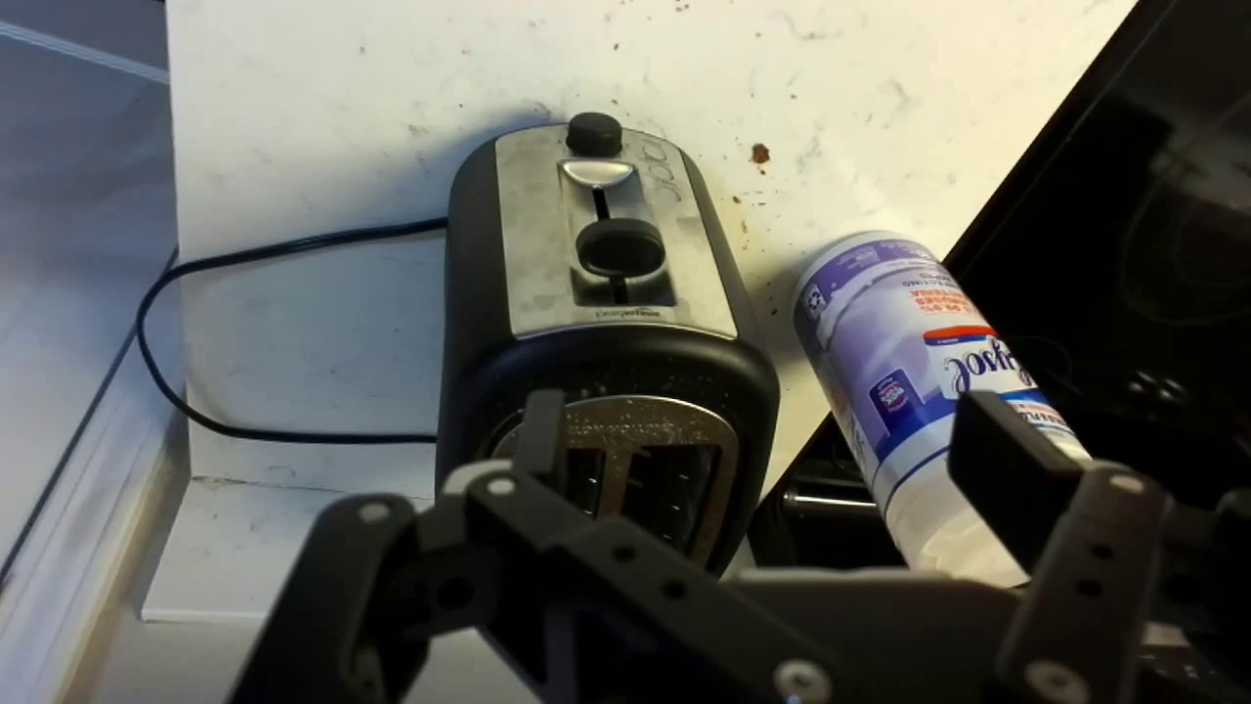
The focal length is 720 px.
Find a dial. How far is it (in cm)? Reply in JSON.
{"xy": [595, 134], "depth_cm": 35.5}
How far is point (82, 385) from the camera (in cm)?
60.2
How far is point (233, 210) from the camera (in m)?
0.409
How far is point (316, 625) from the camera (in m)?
0.085
